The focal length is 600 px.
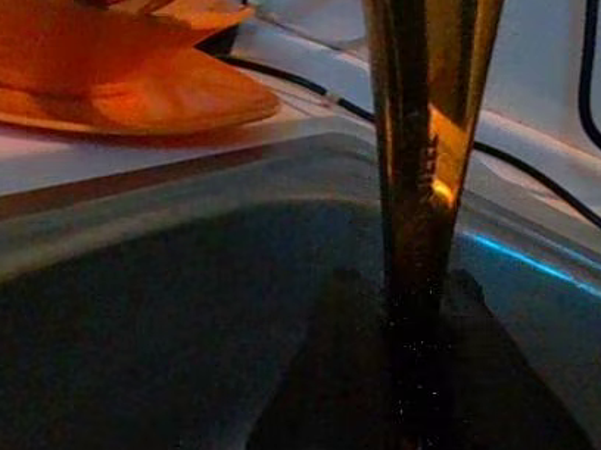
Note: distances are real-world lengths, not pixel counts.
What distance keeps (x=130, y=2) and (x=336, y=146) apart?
0.147m

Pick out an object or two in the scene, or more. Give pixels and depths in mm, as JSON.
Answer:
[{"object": "thin gold-coloured utensil", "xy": [432, 56], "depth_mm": 61}]

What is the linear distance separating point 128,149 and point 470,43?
0.822ft

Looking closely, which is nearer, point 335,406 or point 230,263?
point 335,406

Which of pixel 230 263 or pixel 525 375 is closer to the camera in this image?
pixel 525 375

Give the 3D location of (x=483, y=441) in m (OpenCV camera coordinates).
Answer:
(0.020, 0.023, 0.061)

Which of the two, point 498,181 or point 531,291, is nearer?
point 531,291

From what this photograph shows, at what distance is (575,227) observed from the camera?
343 millimetres

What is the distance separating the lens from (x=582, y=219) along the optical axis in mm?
355

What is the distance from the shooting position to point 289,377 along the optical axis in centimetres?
7.2

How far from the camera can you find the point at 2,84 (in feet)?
1.005

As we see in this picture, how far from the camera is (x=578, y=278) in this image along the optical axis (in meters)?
0.294

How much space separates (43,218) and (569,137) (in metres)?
0.309

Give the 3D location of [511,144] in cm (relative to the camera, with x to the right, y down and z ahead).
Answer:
(14.1, -5.3, 38.3)

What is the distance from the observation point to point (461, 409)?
0.066m

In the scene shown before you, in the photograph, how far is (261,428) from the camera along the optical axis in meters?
0.066

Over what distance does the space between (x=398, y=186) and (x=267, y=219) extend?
0.220 meters

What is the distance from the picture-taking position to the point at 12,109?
284mm
